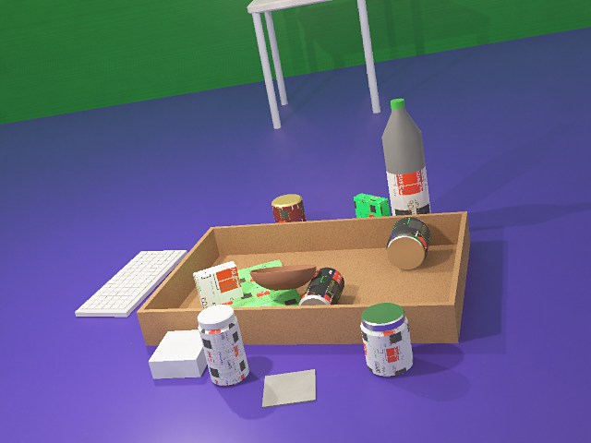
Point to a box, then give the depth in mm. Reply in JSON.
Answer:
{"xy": [178, 356], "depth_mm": 1319}

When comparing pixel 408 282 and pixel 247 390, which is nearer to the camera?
pixel 247 390

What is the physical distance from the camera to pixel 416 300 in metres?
1.427

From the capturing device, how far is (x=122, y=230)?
2.089m

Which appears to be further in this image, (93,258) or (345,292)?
(93,258)

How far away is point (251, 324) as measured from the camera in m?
1.369

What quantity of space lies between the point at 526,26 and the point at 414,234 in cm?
244.3

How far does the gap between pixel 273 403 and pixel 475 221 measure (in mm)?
749

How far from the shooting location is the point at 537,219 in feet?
5.499

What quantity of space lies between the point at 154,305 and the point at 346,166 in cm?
95.7

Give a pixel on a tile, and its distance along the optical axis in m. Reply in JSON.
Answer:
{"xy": [289, 389], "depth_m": 1.229}

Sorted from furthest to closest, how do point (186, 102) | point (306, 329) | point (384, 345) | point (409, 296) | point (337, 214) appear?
1. point (186, 102)
2. point (337, 214)
3. point (409, 296)
4. point (306, 329)
5. point (384, 345)

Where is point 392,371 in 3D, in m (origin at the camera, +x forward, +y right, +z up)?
(1.205, 0.158, -0.243)

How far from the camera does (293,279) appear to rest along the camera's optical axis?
1.410 m

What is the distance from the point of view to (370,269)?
5.188 ft

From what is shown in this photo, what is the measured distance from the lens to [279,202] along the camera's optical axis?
175.0 centimetres

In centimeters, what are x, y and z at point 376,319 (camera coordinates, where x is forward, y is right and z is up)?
(119.3, 12.9, -15.7)

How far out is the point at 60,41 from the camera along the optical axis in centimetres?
374.8

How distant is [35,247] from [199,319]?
1016mm
